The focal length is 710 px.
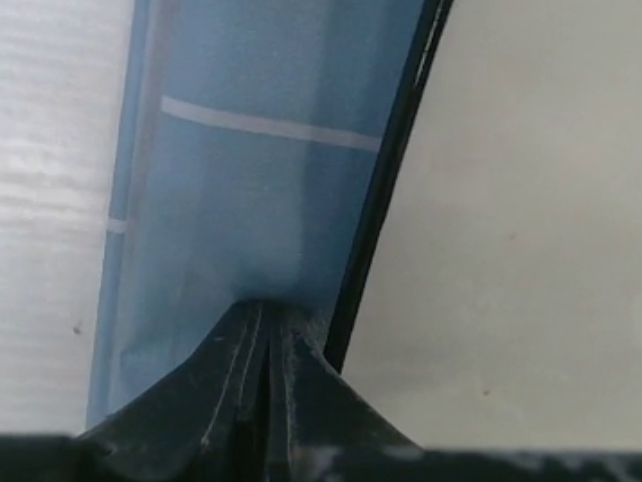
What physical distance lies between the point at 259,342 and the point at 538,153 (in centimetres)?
6.8

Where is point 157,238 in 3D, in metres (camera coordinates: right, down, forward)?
(-0.034, -0.001, 0.144)

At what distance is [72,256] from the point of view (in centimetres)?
14.2

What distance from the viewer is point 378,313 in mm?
153

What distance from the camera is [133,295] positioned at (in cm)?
14.8

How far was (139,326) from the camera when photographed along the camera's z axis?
15.1 centimetres

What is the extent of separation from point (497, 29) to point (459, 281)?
0.052 meters

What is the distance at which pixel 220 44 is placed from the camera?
13.0 cm

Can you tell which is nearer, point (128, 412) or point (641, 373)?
point (128, 412)

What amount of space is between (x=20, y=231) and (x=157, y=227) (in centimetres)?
2.7

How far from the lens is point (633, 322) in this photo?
0.159m

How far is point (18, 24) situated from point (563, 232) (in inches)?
4.49

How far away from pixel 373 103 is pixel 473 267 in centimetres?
4.1

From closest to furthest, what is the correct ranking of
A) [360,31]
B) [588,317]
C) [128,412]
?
[128,412], [360,31], [588,317]

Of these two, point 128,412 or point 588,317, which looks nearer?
point 128,412

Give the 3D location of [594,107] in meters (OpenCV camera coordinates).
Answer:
(0.053, -0.026, 0.139)

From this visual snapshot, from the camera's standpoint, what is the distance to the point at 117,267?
0.145 m

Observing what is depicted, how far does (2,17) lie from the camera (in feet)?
0.403

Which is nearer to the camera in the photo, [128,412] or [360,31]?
[128,412]

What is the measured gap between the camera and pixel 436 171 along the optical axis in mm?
141

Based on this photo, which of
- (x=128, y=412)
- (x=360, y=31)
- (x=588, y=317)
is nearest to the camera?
(x=128, y=412)

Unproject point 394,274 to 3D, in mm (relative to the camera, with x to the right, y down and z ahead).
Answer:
(15, 7, 149)

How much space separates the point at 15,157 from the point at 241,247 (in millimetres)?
48
